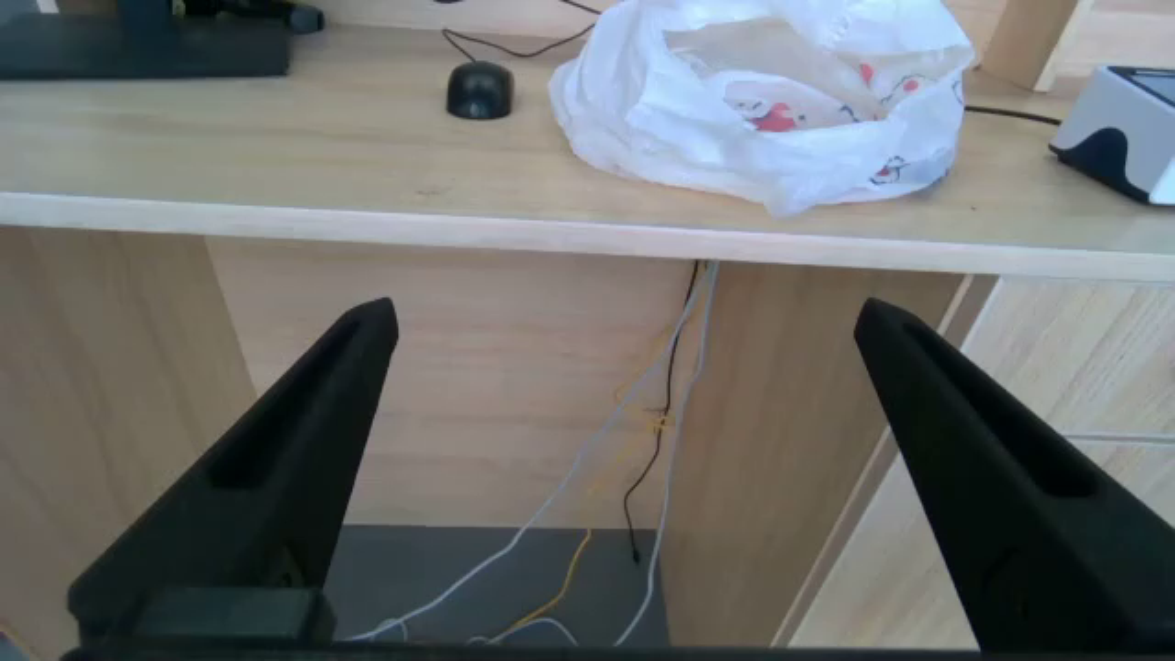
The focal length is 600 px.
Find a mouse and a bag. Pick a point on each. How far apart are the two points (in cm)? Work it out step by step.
Mouse: at (480, 79), depth ≈ 44.2 cm
Bag: at (777, 101), depth ≈ 43.6 cm
Difference across the image ≈ 22.0 cm
Depth difference = 44.2 − 43.6 = 0.6 cm
Total distance = √(difference across the image² + depth difference²) = √(22.0² + 0.6²) = 22.0 cm
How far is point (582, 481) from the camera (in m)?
1.11
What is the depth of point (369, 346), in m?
0.12
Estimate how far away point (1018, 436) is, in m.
0.09
